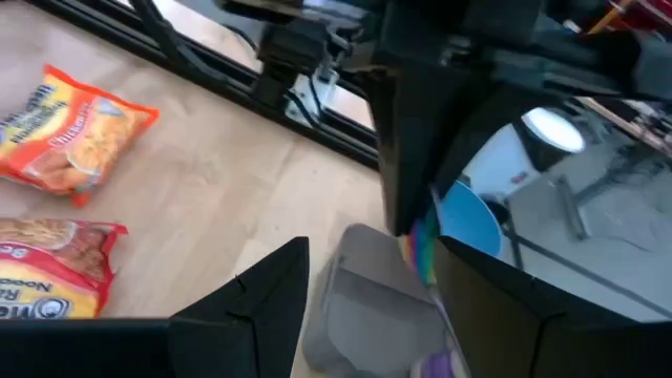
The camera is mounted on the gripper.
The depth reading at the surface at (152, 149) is 0.40 meters.
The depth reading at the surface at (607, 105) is 1.90 meters.
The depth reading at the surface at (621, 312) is 2.09 meters.
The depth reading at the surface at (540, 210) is 2.47 meters.
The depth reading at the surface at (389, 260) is 0.42 meters.
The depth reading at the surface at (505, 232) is 2.11 meters.
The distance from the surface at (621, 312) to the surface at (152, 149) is 2.73 meters.
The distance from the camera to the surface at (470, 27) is 0.11 meters.
